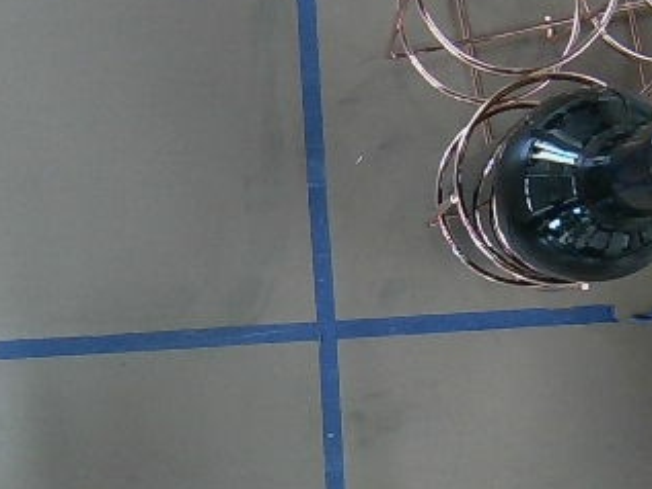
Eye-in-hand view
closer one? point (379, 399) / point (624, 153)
point (624, 153)
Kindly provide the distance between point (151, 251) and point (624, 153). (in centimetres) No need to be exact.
28
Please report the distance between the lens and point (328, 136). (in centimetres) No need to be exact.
51
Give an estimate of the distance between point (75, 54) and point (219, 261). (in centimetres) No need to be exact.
13
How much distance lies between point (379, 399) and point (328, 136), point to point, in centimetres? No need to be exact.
14
